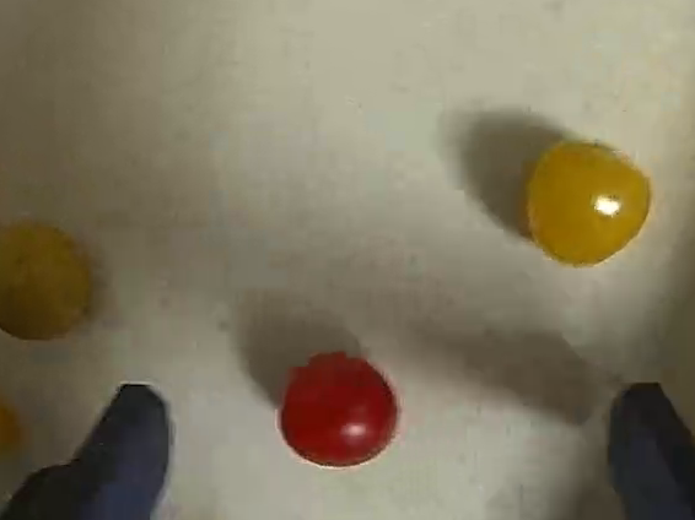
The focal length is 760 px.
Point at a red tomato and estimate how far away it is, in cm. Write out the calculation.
Pixel: (340, 409)
Edges: (280, 410), (397, 410)
Size in pixels = 397 - 280 = 117 px
Actual size ~ 2.1 cm
Distance = focal length * actual size / size in pixels = 760 * 2.1 / 117 = 13.6 cm
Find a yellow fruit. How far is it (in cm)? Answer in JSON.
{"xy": [33, 276], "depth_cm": 14.4}
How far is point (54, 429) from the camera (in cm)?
16.4
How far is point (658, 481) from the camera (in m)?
0.091
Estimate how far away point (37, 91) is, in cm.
17.8
